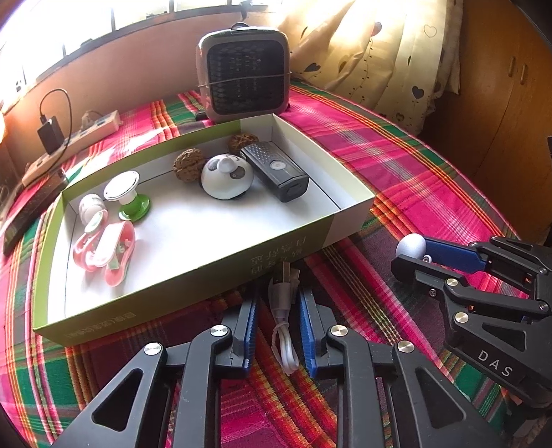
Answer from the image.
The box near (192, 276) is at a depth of 95mm.
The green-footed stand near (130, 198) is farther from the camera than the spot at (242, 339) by 72mm.
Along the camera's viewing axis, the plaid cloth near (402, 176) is 210mm out.
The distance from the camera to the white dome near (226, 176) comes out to 167mm.
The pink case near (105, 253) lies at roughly 108mm from the camera.
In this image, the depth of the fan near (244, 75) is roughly 221mm.
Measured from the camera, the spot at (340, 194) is 163mm away.
